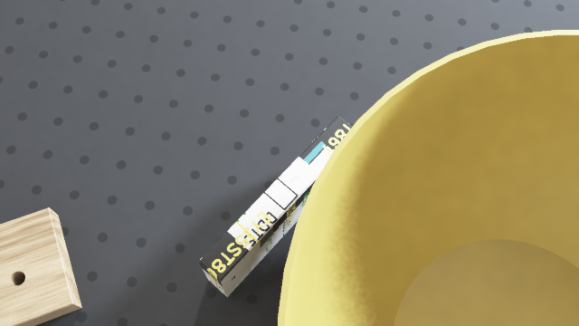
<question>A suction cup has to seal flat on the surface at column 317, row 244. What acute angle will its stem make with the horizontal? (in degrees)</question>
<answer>19°</answer>
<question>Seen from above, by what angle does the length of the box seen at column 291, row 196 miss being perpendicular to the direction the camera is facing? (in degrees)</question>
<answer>49°</answer>
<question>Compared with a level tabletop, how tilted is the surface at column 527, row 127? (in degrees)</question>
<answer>65°</answer>
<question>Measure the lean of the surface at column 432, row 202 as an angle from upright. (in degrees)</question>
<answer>42°</answer>
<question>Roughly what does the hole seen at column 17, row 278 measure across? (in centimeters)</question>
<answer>0.7 centimeters</answer>
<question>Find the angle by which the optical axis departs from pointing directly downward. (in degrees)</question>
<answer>22°</answer>
